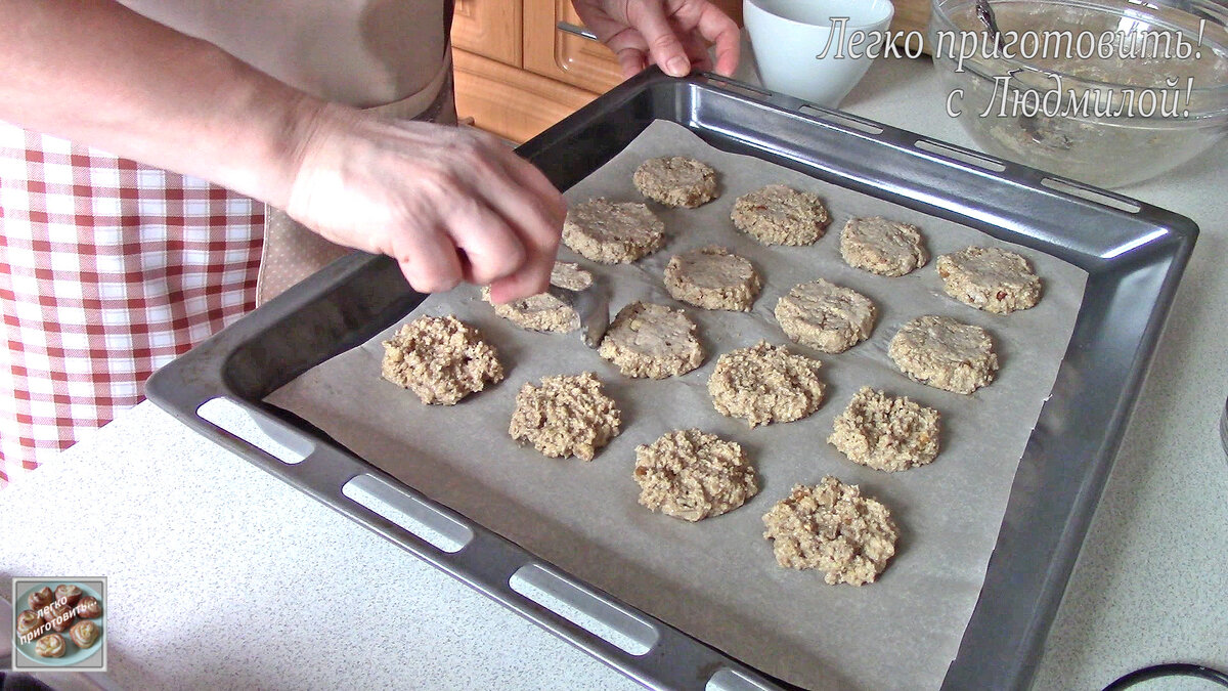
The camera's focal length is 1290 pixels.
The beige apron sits 74.7 centimeters from the camera.
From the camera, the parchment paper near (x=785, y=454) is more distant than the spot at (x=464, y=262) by 11.2 centimeters.
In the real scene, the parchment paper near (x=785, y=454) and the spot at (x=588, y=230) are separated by 18.9 centimeters, point to point.
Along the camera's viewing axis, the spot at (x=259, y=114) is 51.5 centimeters out.
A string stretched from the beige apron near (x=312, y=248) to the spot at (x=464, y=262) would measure 24.0 centimeters.
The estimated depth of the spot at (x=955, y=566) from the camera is 58.4 centimeters.
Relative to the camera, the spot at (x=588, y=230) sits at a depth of 75.2 centimeters.
